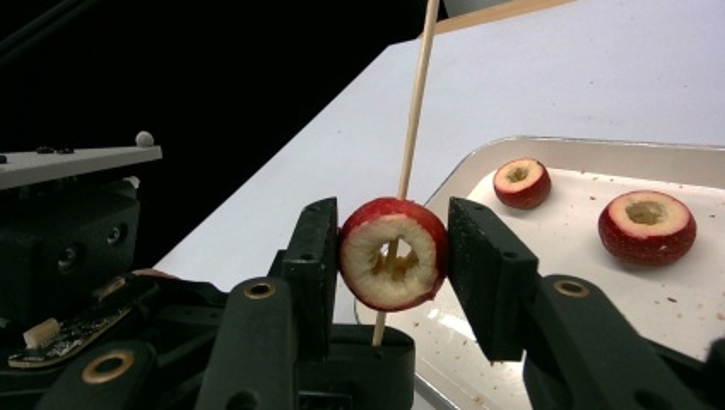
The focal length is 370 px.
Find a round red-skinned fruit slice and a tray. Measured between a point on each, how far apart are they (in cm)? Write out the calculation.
Round red-skinned fruit slice: at (394, 286), depth ≈ 8.1 cm
Tray: at (667, 298), depth ≈ 14.0 cm
Difference in the image plane ≈ 11.0 cm
Depth difference = 14.0 - 8.1 = 5.9 cm
Straight-line distance = √(difference in the image plane² + depth difference²) = √(11.0² + 5.9²) = 12.5 cm
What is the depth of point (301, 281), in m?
0.069
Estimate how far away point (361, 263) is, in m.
0.083
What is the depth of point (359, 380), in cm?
10.6
